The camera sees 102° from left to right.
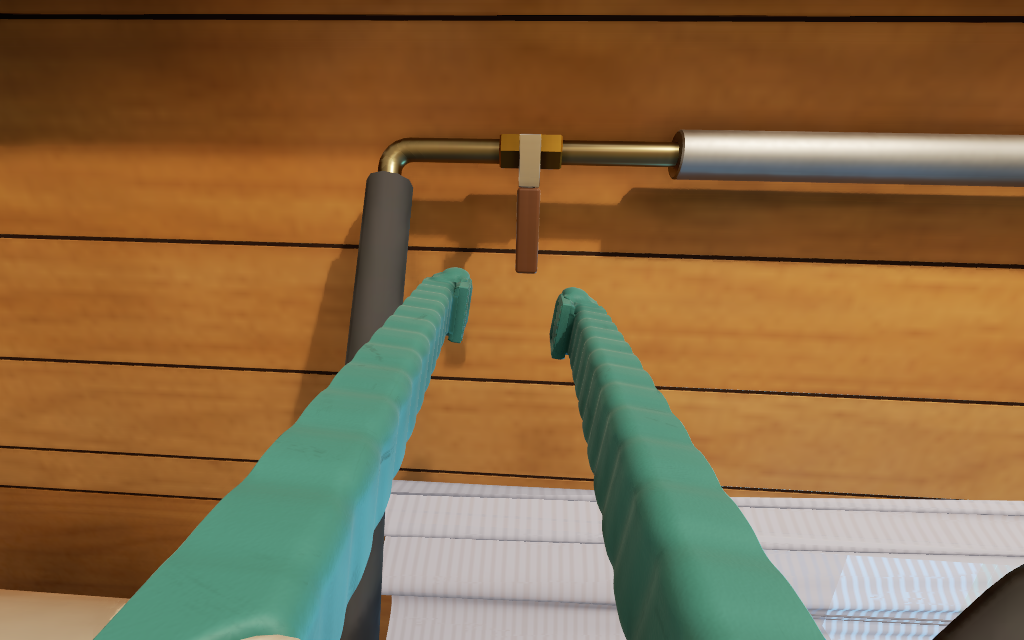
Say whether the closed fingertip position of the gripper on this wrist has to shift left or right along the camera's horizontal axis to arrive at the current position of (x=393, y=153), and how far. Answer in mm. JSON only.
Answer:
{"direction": "left", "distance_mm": 107}

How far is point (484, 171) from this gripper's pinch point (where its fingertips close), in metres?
0.205

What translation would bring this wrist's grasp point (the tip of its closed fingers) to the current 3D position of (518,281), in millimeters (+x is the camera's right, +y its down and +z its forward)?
(8, -38, 173)

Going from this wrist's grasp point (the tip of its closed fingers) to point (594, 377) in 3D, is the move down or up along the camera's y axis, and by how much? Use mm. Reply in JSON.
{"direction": "down", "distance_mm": 29}

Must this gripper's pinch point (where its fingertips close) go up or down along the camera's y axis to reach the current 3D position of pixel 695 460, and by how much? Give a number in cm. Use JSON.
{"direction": "down", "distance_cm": 4.2}

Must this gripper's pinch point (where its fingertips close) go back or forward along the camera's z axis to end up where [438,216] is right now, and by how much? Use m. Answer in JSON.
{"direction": "forward", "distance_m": 0.155}

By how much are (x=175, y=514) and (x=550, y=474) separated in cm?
55.6

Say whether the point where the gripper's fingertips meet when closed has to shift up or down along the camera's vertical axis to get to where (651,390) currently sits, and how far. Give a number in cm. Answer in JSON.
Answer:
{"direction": "down", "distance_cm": 3.1}

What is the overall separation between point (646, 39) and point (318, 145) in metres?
0.343

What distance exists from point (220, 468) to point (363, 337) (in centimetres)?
42.5

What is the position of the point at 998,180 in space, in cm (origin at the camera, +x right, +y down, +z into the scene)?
(41.5, -11.9, 35.9)

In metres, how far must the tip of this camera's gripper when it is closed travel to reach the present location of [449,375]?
0.241

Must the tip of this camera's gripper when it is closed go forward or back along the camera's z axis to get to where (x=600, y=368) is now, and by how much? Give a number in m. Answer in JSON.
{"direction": "back", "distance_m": 0.133}

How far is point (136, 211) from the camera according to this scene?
47.6cm

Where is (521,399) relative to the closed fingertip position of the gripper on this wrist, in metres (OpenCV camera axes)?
(0.012, 0.105, 0.221)

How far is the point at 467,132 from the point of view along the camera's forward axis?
16.91 inches

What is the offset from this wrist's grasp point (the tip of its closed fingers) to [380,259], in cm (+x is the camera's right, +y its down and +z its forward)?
(-11.1, -4.5, 5.2)

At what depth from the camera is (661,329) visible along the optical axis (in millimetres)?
484

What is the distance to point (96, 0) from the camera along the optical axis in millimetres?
411

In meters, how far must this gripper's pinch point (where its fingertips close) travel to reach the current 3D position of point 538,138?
0.151
